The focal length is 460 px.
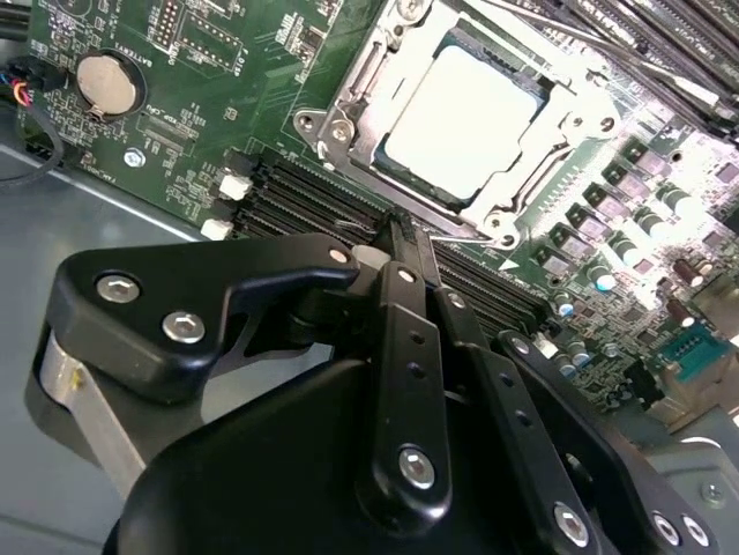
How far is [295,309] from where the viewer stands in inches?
4.32

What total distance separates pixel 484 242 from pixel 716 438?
0.434 feet

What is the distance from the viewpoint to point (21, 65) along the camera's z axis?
151mm

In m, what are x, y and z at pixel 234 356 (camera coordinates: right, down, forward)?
(-0.029, 0.018, 0.099)

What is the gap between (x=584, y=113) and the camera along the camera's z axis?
6.28 inches

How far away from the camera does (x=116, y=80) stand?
15.8cm

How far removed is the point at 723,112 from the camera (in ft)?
0.52

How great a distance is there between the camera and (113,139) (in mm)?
176

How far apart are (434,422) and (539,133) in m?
0.12

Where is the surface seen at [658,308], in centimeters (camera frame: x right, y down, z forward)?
(13.5, 1.6, 21.0)

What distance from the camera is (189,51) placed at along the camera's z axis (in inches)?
6.22

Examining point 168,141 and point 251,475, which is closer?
point 251,475

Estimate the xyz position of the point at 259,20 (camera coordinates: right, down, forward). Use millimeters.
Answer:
(-36, -85, 152)

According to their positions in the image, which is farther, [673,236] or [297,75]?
[673,236]

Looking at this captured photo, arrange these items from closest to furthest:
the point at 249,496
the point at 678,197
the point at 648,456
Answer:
1. the point at 249,496
2. the point at 678,197
3. the point at 648,456

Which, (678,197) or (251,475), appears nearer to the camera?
(251,475)

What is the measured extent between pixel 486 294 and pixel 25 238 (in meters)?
0.18

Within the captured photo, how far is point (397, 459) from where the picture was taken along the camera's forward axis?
65 mm

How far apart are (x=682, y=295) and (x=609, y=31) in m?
0.12

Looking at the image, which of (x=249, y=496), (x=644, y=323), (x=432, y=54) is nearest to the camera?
(x=249, y=496)

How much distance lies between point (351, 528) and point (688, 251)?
0.20 meters

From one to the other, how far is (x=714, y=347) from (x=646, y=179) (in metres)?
0.09

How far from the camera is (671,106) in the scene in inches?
6.37
